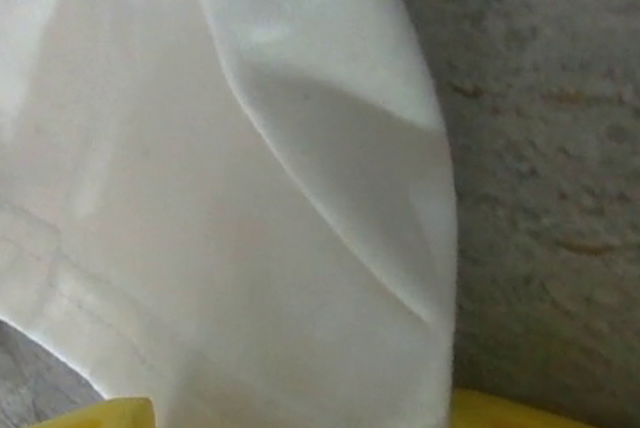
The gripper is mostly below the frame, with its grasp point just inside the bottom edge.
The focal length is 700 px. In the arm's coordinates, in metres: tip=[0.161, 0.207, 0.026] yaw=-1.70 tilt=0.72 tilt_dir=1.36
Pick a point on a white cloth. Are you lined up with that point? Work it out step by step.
White cloth: at (65, 34)
Going straight down, the gripper lands at: (292, 426)
Offset right in the image ≈ -0.050 m
Offset up in the image ≈ 0.046 m
Image right, in the arm's axes = (cos(yaw), sin(yaw)) = (cos(-1.70), sin(-1.70)) = (-0.129, -0.992)
Image up, in the arm's axes = (-sin(yaw), cos(yaw)) = (0.992, -0.129)
Move = offset right × image right + offset up × image up = -0.050 × (-0.129, -0.992) + 0.046 × (0.992, -0.129) = (0.052, 0.044) m
Goal = tip + move = (0.161, 0.207) + (0.052, 0.044) = (0.213, 0.251) m
Distance to move = √(0.052² + 0.044²) = 0.068 m
Lined up (within 0.02 m)? 0.068 ≥ 0.02, so no
